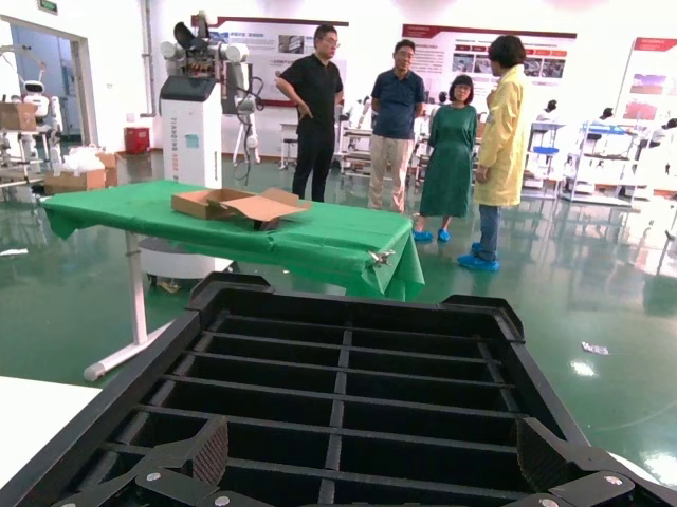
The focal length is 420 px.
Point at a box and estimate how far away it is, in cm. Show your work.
Position in the image: (17, 115)
Edge pixels: (18, 102), (18, 130)
Apparent size = 130 − 102 = 28 px
True size ≈ 24.9 cm
Distance from the camera = focal length × true size / apparent size = 420 × 24.9 / 28 = 373.5 cm
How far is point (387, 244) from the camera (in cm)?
117.0
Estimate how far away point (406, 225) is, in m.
1.40
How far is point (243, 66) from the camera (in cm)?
246.0
